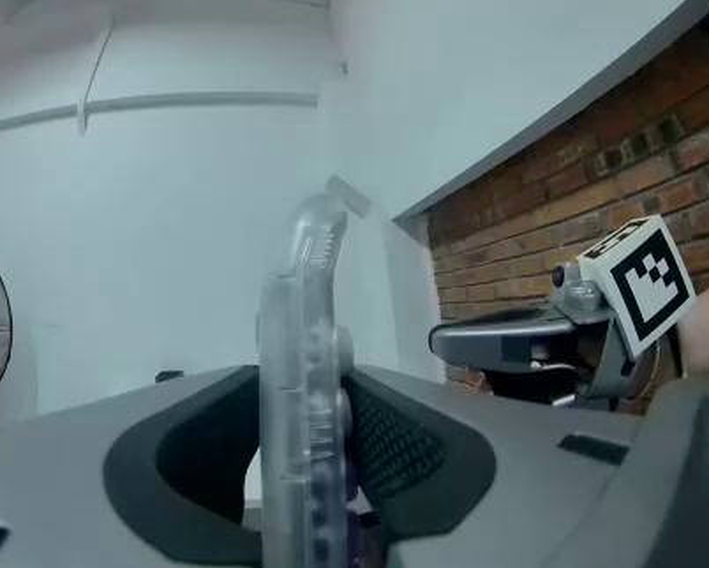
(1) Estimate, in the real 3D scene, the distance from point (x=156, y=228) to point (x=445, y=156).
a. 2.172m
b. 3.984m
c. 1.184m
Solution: c. 1.184m
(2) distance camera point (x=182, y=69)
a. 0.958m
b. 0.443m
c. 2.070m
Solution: a. 0.958m
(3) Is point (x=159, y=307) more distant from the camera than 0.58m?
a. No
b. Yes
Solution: b. Yes
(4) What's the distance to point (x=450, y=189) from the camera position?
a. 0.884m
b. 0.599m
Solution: a. 0.884m
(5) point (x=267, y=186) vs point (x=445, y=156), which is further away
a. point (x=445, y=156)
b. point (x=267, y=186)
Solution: b. point (x=267, y=186)
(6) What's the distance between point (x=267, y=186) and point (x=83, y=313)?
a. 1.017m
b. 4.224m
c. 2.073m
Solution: a. 1.017m
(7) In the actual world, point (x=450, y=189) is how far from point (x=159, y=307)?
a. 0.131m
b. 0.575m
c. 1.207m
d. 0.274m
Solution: c. 1.207m
